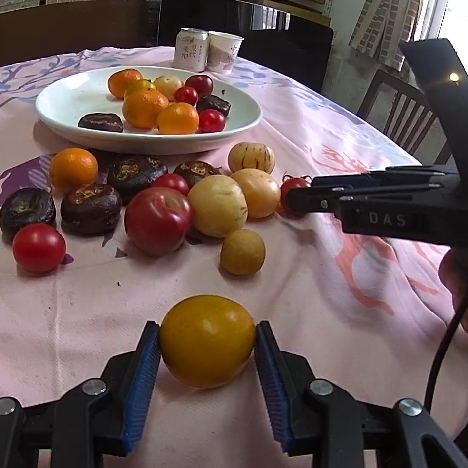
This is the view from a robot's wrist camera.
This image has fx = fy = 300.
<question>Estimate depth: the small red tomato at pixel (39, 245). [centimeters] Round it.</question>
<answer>Approximately 15 cm.</answer>
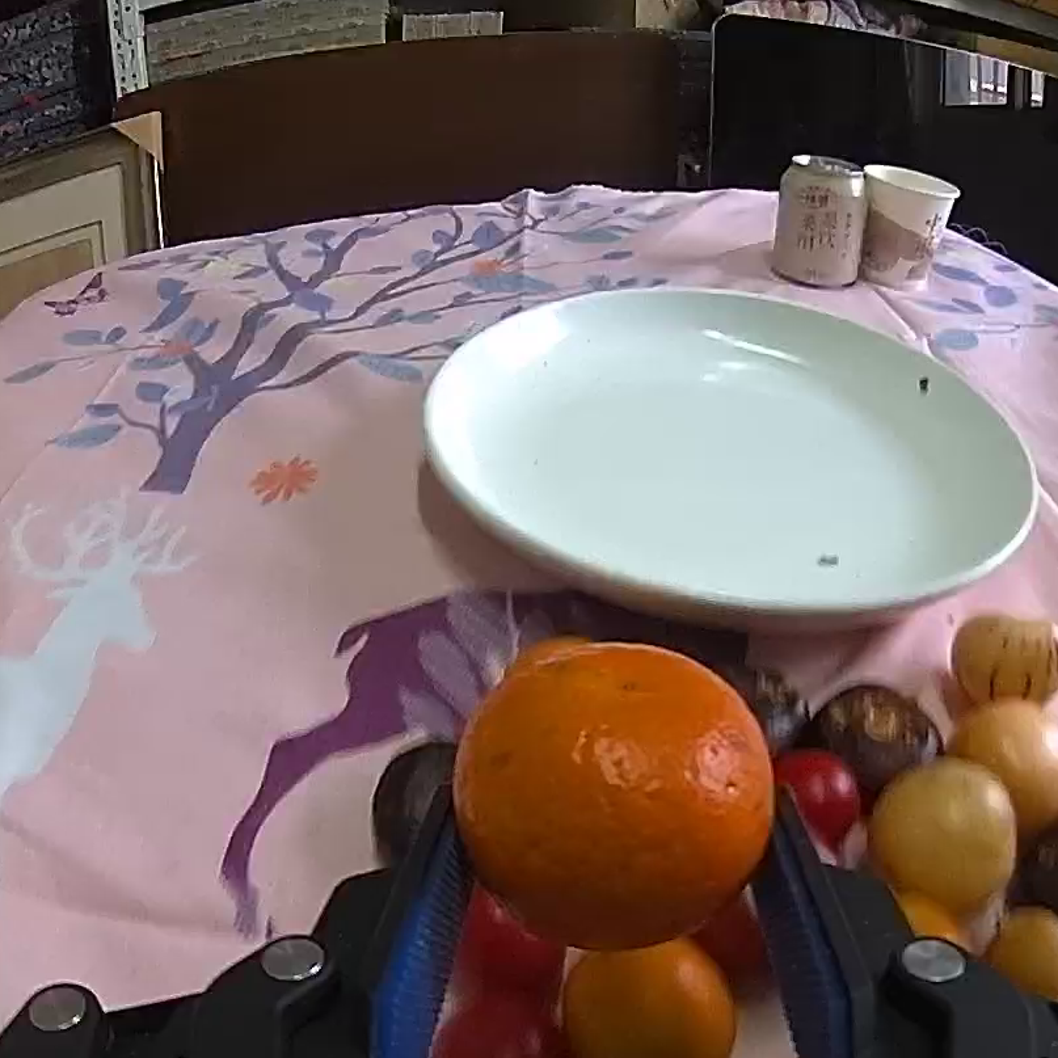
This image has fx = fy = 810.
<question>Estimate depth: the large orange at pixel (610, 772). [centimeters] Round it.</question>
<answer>Approximately 9 cm.</answer>
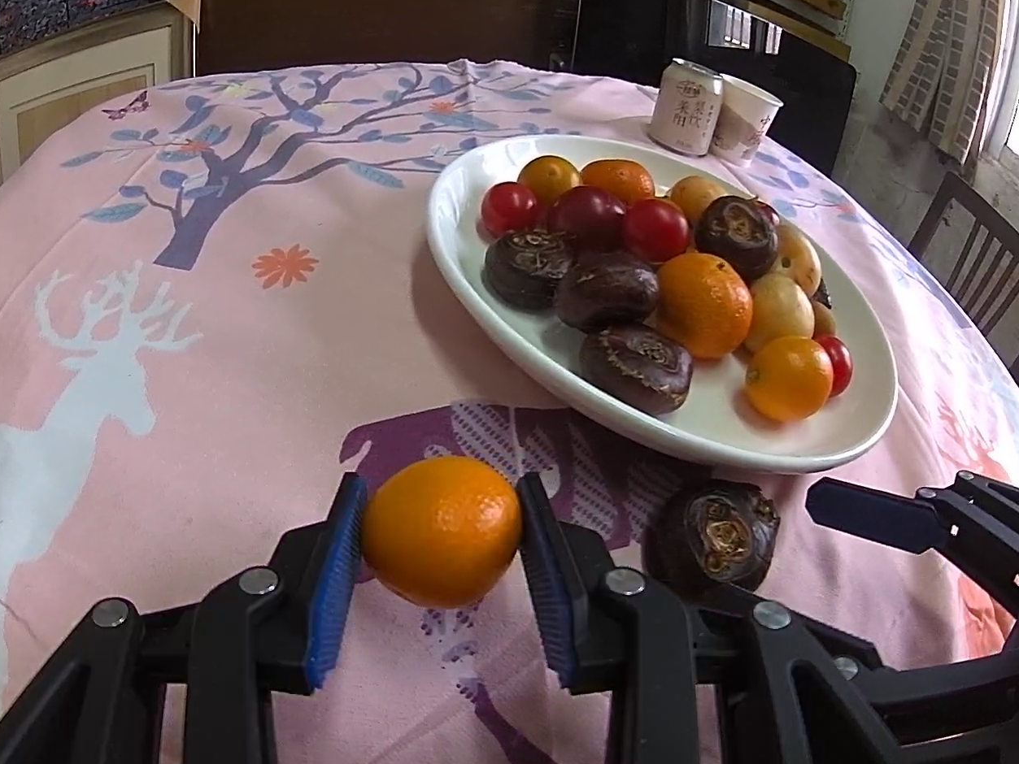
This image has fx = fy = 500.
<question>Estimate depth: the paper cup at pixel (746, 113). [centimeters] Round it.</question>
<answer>Approximately 38 cm.</answer>
